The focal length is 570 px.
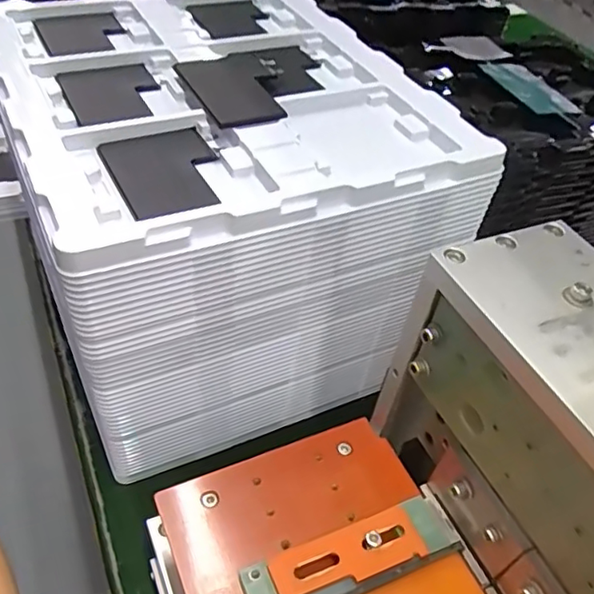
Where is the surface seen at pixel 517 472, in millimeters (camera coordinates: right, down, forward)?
(96, 77, 245)

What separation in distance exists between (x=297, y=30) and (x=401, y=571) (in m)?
0.42

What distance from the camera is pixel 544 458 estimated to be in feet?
0.75

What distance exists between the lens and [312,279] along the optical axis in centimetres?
36.2

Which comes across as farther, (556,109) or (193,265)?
(556,109)

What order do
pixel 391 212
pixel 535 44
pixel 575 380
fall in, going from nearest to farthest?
pixel 575 380 → pixel 391 212 → pixel 535 44

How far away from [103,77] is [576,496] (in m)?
0.40

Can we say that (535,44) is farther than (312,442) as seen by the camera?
Yes

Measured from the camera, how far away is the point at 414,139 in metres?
0.40

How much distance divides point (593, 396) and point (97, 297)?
9.08 inches

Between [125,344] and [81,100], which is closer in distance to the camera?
[125,344]

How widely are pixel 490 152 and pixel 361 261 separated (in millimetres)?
103

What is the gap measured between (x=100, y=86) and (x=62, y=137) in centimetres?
11.3

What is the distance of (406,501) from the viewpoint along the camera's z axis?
1.001 ft

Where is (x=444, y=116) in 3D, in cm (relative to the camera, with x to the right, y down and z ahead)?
(9.9, -12.1, 39.9)

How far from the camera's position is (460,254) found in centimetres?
26.1

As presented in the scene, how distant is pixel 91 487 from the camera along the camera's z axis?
0.42m

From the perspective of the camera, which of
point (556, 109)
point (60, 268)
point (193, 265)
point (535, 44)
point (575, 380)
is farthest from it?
point (535, 44)

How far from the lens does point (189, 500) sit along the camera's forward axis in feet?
0.99

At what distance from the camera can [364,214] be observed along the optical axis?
1.131ft

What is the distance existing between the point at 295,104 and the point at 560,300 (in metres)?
0.23

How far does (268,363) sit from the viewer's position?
40.1cm

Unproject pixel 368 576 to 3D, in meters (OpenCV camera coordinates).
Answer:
(0.035, 0.139, 0.273)
